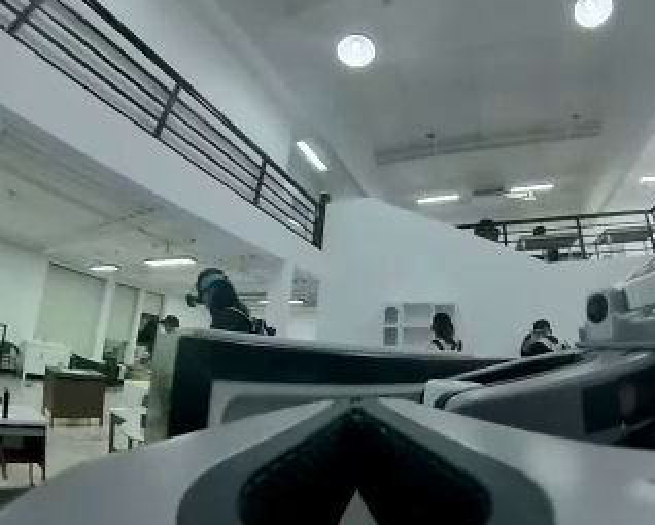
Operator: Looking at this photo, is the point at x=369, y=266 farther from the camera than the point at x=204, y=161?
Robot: Yes
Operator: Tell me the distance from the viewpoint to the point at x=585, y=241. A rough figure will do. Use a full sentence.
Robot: The distance from the camera to the point at x=585, y=241 is 4.9 m.
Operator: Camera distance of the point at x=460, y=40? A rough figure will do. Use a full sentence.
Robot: Seen from the camera, the point at x=460, y=40 lies at a depth of 4.0 m.
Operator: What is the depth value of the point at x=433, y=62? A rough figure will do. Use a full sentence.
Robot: The distance between the lens and the point at x=433, y=62 is 4.5 m.
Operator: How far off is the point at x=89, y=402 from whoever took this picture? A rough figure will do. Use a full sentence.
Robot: Looking through the camera, the point at x=89, y=402 is about 3.8 m away.
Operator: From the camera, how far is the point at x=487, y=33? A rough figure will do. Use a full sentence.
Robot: The distance from the camera to the point at x=487, y=33 comes out to 3.8 m.
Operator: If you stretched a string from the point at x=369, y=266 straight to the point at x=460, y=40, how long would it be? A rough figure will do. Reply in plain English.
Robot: Straight-line distance, the point at x=369, y=266 to the point at x=460, y=40: 4.0 m.
